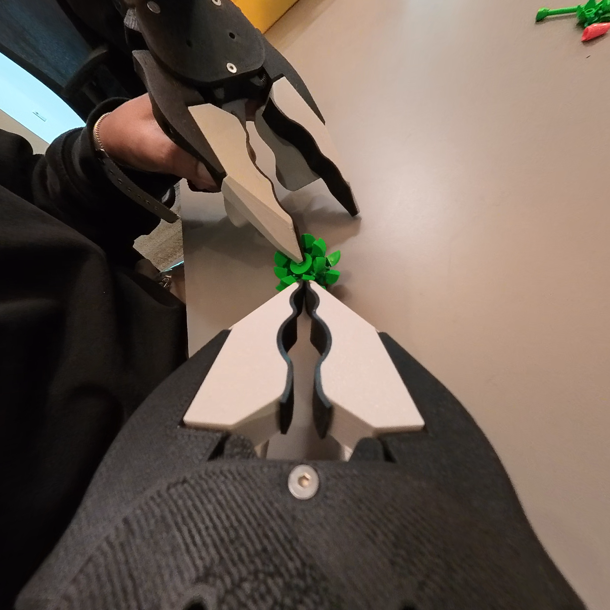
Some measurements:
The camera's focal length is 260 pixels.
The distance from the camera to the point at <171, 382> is seventy-five millimetres.
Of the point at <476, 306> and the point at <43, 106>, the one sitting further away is the point at <43, 106>.
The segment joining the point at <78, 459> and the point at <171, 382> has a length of one hundred seventy millimetres.
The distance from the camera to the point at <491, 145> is one hundred seventy-six millimetres.
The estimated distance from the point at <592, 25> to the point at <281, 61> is two hundred six millimetres.
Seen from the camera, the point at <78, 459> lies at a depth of one hundred seventy-two millimetres.
